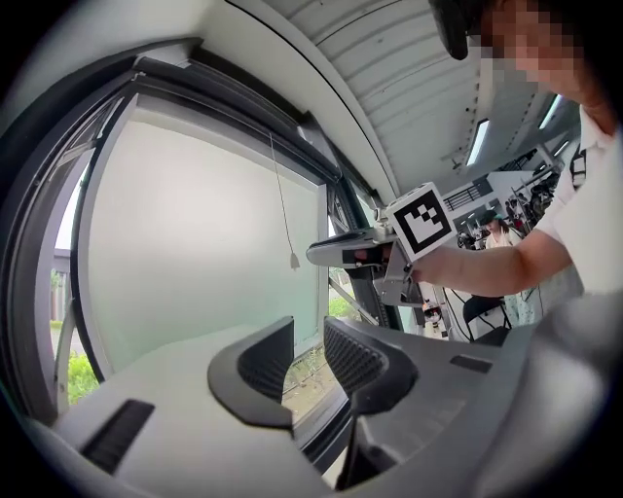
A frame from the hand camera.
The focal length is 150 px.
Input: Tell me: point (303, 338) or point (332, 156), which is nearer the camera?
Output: point (303, 338)
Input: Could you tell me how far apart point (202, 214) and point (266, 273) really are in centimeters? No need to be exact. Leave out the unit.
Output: 26
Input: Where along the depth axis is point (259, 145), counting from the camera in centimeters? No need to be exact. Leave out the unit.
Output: 41
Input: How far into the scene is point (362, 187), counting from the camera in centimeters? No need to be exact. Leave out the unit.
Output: 201
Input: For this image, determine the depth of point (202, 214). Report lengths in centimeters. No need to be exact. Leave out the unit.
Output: 33
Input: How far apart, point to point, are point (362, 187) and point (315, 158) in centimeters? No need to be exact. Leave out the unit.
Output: 173
